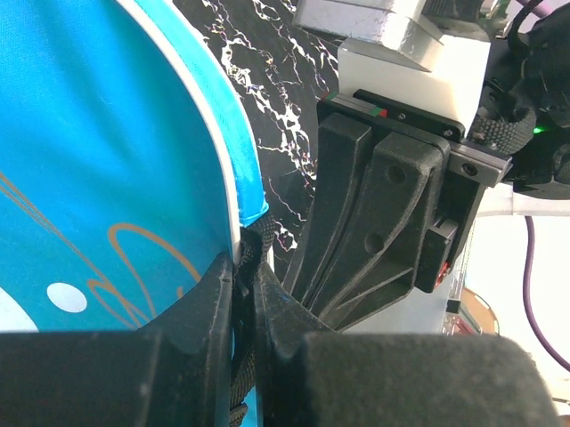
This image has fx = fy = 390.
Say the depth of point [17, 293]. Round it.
0.17 m
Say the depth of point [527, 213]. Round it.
0.45 m
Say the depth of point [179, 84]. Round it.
0.11 m
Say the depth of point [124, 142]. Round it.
0.13 m
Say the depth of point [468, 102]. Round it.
0.15 m
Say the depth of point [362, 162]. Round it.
0.17 m
